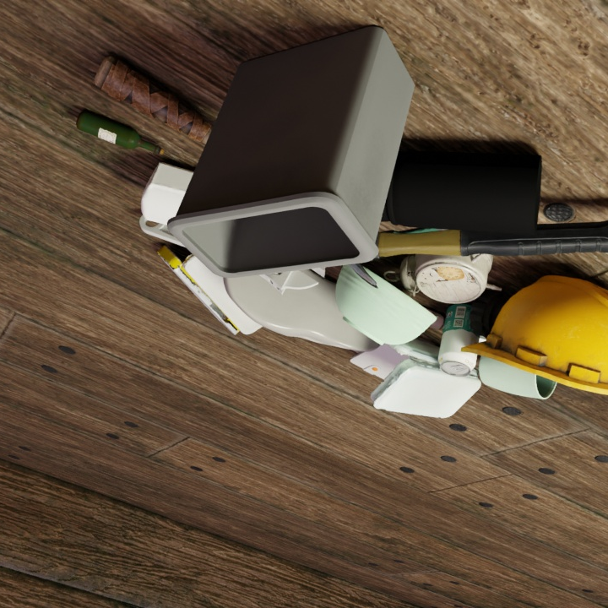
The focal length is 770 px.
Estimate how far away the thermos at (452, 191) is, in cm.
86.8
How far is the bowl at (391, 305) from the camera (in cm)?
106.7
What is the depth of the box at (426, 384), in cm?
119.2
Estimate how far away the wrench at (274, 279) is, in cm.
108.4
